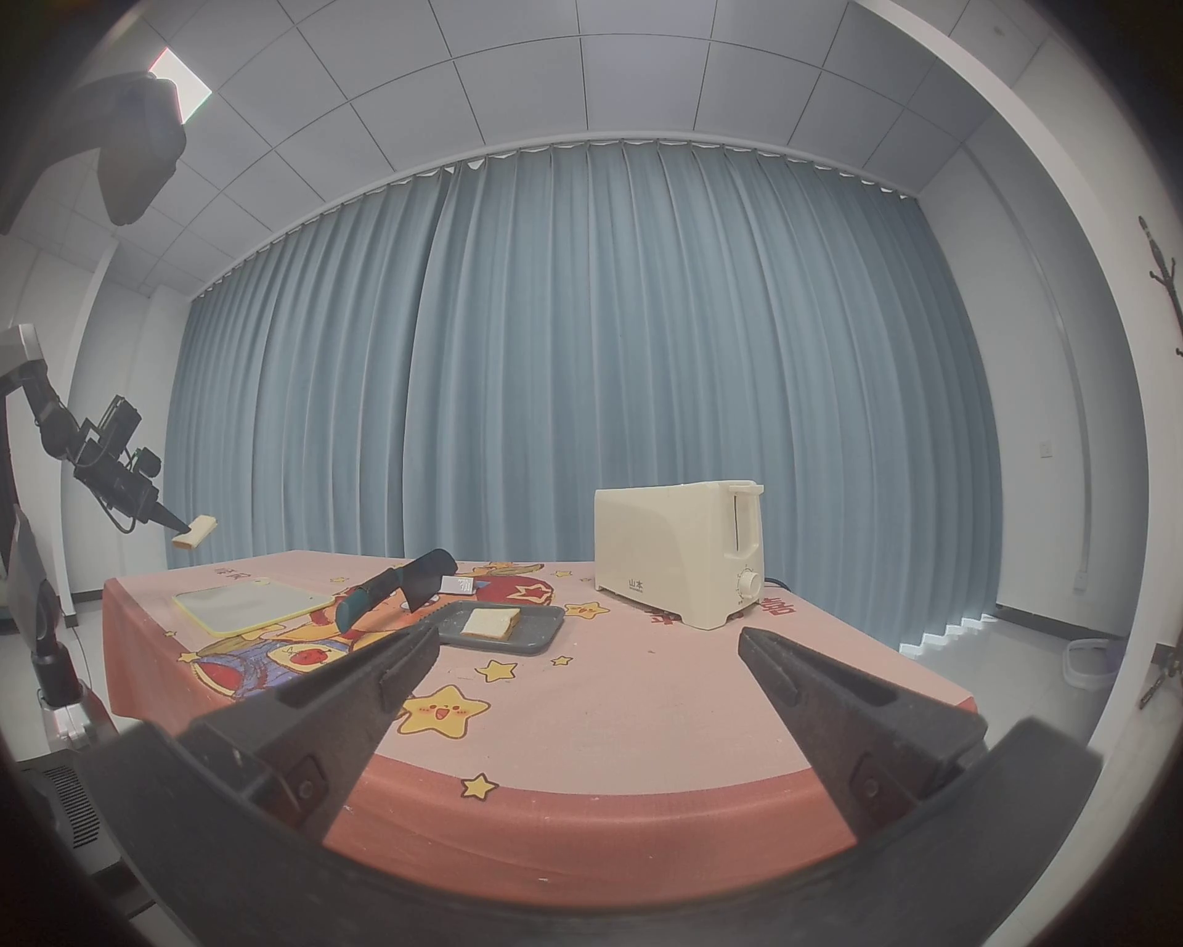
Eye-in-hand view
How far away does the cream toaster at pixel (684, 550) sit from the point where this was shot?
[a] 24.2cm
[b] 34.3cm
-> b
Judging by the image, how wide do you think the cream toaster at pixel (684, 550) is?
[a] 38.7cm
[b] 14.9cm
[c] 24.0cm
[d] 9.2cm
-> b
